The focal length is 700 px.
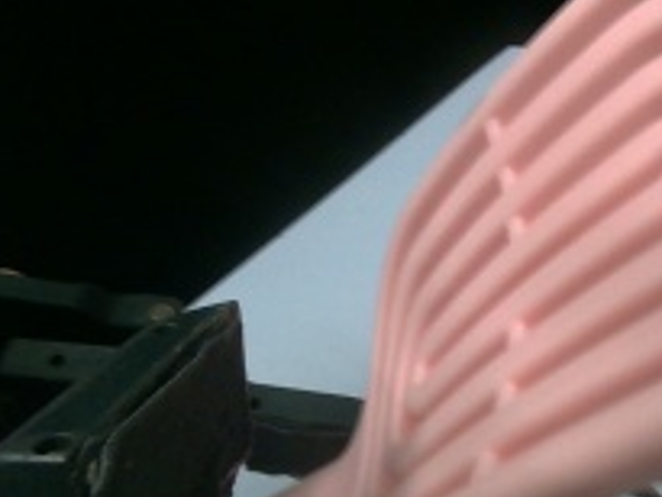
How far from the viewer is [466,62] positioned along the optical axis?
1.346m

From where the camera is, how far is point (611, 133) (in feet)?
0.233

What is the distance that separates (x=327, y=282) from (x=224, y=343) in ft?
1.149

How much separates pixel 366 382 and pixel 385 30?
97.3 cm

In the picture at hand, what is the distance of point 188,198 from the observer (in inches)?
44.61

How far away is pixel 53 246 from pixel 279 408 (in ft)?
3.223

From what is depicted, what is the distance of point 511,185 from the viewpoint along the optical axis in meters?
0.086

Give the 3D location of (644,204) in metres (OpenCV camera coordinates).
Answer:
(0.029, -0.004, 0.061)

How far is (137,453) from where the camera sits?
3.18 inches

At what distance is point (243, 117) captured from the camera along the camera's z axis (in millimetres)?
1138

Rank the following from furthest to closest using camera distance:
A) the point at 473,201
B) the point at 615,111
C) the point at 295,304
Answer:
the point at 295,304 → the point at 473,201 → the point at 615,111

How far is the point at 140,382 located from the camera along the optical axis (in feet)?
0.286

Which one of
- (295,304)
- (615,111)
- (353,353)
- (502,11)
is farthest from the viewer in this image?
(502,11)

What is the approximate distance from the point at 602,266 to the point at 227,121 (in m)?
1.095

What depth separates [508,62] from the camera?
1.837ft

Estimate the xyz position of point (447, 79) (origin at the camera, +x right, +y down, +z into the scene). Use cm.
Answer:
(22.3, -31.9, 133.0)

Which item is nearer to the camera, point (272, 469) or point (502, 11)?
point (272, 469)

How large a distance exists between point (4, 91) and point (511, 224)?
1.002 metres

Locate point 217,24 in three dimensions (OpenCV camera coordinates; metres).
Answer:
(-0.152, -0.318, 1.077)

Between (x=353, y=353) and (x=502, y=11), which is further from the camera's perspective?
(x=502, y=11)

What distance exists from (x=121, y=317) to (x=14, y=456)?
0.089m

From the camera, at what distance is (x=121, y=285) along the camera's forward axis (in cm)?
112.4

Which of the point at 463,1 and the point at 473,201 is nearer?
the point at 473,201
